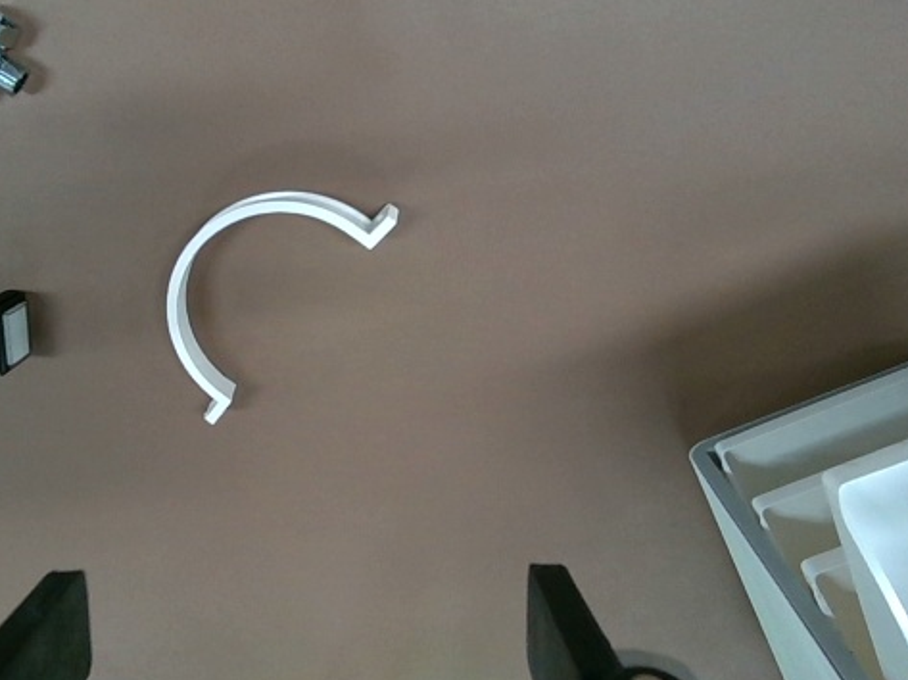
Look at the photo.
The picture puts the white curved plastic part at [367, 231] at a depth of 46.9 centimetres.
